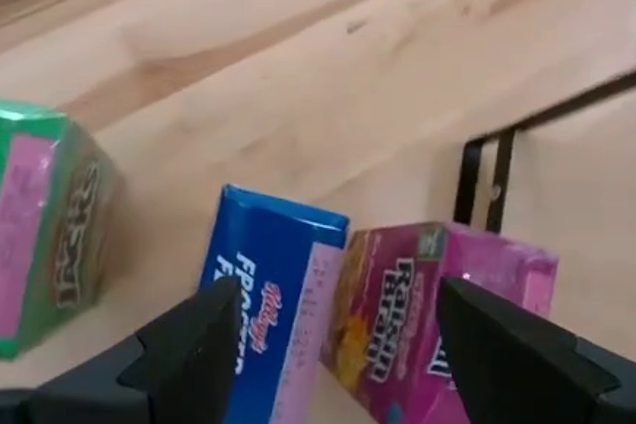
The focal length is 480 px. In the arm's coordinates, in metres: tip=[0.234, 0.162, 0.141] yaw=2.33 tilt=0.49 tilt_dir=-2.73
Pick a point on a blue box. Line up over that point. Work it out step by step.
Blue box: pixel (265, 319)
Spot straight below the gripper: (320, 292)
Error right in the picture ≈ -0.016 m
Error up in the picture ≈ -0.007 m
Picture right, in the arm's axes = (cos(yaw), sin(yaw)) = (cos(2.33), sin(2.33)) = (-0.688, 0.725)
Picture up, in the arm's axes = (-sin(yaw), cos(yaw)) = (-0.725, -0.688)
Move = error right × picture right + error up × picture up = -0.016 × (-0.688, 0.725) + (-0.007) × (-0.725, -0.688) = (0.016, -0.007) m
Goal = tip + move = (0.234, 0.162) + (0.016, -0.007) = (0.250, 0.155) m
Length of the move = √(0.016² + (-0.007)²) = 0.017 m
Lined up before the move (within 0.02 m)? 0.017 < 0.02, so yes
